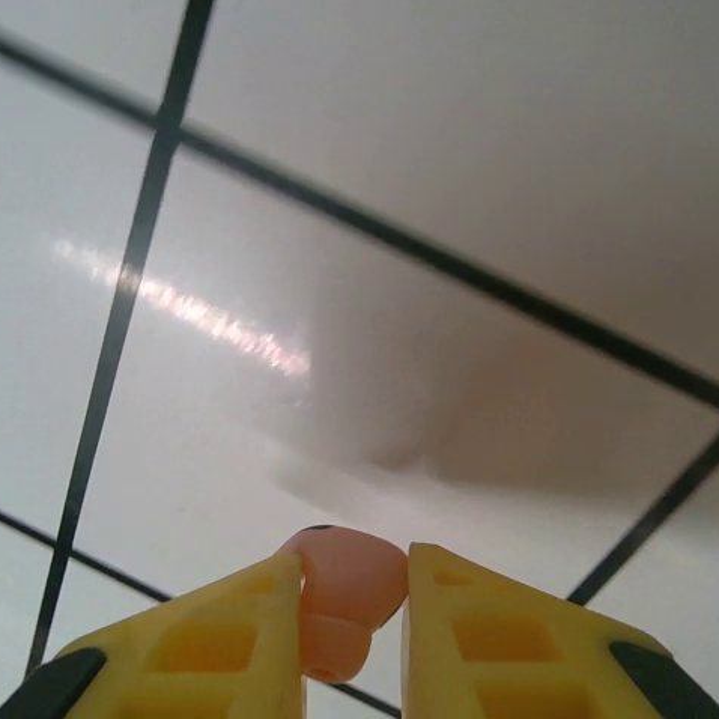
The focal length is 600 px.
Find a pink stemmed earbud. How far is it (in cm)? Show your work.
Pixel: (357, 572)
Opposite edges: (337, 527), (364, 661)
Size in the image = √((364 - 337)² + (661 - 527)²) = 137 px
True size ≈ 2.1 cm
Depth = focal length × true size / size in the image = 600 × 2.1 / 137 = 9.2 cm
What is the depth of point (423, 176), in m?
0.086
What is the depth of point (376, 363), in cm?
10.0
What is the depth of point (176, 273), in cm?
10.1
